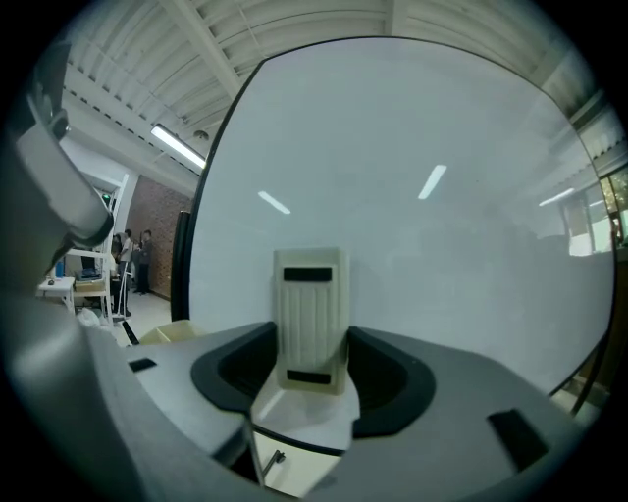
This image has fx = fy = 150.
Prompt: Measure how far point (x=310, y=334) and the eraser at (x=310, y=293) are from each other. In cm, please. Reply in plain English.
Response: About 2.8 cm, straight-line.

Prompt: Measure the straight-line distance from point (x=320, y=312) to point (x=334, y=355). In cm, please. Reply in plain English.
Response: About 3.2 cm, straight-line.

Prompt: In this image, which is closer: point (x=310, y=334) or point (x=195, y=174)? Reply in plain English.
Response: The closer one is point (x=310, y=334).

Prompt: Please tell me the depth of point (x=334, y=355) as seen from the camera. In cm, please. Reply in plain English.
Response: Depth: 8.5 cm.

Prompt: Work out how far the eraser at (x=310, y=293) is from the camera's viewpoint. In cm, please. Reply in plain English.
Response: Its depth is about 9.1 cm.

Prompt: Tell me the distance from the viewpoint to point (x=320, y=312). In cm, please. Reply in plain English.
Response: Estimated at 8.8 cm.

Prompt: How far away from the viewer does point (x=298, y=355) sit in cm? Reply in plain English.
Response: 9.0 cm or so.

